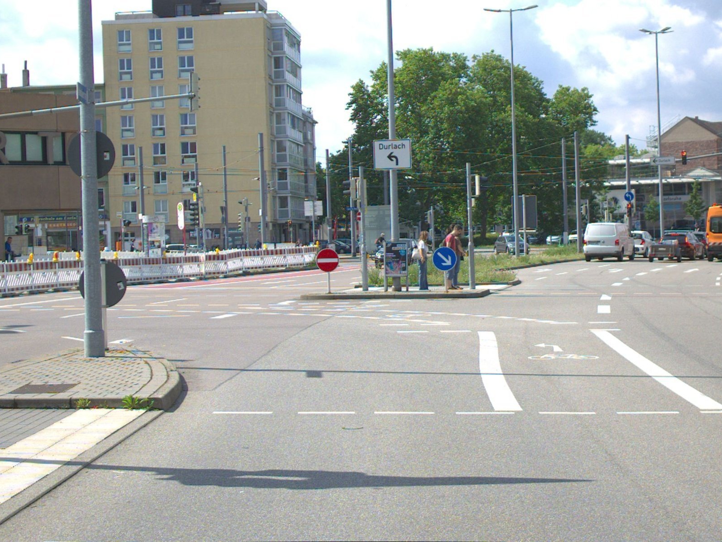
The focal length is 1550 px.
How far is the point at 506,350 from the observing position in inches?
827

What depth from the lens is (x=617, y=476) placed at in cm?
1006

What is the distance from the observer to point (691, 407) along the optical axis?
553 inches

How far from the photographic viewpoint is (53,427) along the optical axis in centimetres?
1261

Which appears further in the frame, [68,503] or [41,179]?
[41,179]

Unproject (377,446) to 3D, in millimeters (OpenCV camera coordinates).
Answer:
(119, 1310, 11615)

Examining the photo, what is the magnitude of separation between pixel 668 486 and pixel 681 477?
519 millimetres

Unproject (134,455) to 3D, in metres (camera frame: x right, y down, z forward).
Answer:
(-1.63, 1.32, 11.11)

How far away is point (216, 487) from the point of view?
32.2 ft

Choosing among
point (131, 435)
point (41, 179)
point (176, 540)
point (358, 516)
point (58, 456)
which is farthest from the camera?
point (41, 179)

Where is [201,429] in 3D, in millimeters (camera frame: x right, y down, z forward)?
(-1301, 1284, 12605)

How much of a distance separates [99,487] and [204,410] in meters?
4.31

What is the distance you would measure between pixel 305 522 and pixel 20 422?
5.14 m

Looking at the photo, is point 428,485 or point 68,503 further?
point 428,485

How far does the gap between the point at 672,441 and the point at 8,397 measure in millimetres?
5975

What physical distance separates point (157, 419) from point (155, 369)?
3711 mm

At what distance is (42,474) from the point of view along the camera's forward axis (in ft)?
33.0

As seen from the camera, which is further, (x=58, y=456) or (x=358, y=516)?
(x=58, y=456)

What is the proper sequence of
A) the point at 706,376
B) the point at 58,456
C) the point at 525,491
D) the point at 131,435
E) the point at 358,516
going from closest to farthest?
the point at 358,516
the point at 525,491
the point at 58,456
the point at 131,435
the point at 706,376

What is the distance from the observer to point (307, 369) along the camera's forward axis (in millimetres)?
18289

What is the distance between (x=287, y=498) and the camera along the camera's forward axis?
9293 mm

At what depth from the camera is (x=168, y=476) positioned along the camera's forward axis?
10.2 m

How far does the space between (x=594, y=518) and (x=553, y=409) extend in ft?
17.9
